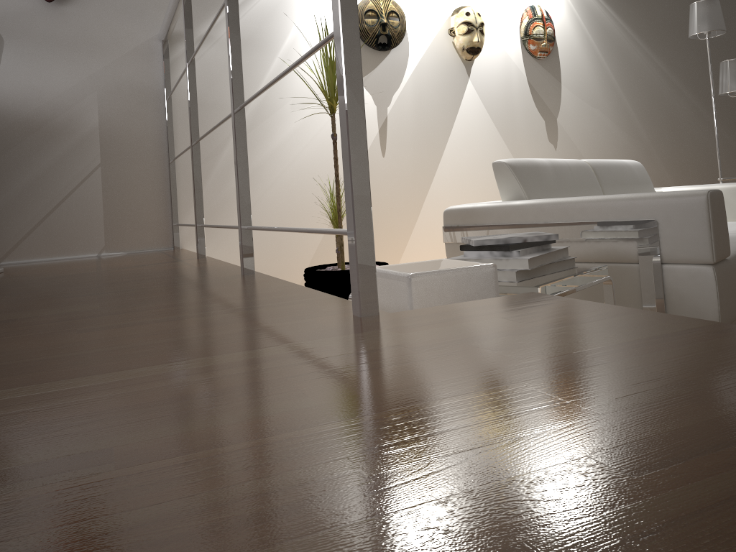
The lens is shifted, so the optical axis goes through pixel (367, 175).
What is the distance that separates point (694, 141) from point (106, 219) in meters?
3.84

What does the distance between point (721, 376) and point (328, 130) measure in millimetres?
2895

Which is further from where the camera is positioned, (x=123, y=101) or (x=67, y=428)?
(x=123, y=101)

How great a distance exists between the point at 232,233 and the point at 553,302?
2.40 m

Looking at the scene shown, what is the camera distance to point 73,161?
2834 millimetres

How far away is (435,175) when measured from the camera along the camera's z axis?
3.57 meters

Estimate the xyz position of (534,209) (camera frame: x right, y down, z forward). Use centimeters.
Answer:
(55, 11, 207)

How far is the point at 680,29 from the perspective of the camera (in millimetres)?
4431

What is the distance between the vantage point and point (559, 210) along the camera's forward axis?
2.01 meters

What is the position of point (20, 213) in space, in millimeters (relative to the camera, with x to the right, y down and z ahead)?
(-1511, 164, 2737)

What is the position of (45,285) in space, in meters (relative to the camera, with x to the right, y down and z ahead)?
(-0.84, 0.29, 1.64)

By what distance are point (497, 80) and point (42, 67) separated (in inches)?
96.0

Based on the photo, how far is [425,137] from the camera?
3561 millimetres

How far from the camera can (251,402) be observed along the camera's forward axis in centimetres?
52

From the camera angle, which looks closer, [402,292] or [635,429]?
[635,429]

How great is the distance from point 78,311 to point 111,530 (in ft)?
2.93

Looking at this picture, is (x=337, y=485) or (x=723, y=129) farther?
(x=723, y=129)

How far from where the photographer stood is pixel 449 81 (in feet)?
12.0

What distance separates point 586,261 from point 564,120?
2168 millimetres

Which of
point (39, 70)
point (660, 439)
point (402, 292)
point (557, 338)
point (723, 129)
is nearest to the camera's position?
point (660, 439)

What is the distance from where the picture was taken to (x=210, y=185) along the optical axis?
10.1ft

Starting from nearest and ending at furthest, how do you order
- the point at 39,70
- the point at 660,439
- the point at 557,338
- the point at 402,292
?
1. the point at 660,439
2. the point at 557,338
3. the point at 402,292
4. the point at 39,70

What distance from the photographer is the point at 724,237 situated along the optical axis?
1.79 metres
